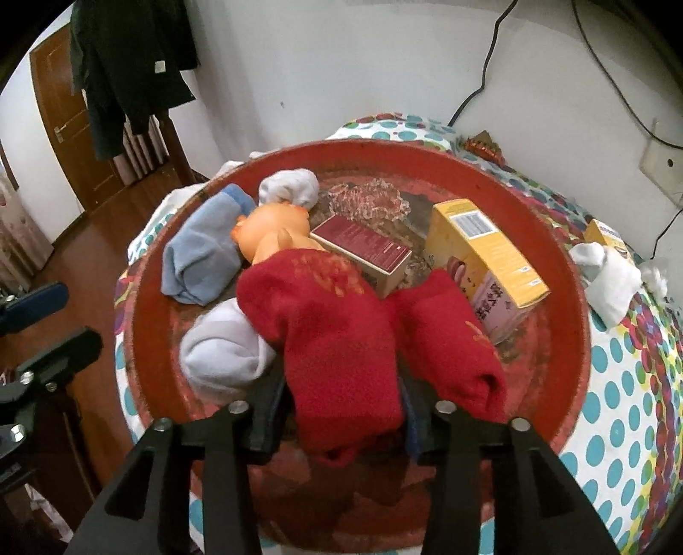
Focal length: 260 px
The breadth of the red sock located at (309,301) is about 4.4 centimeters.
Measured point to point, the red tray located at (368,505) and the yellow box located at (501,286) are 13.2 centimeters apart.
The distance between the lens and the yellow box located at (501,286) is 11.8 centimeters.
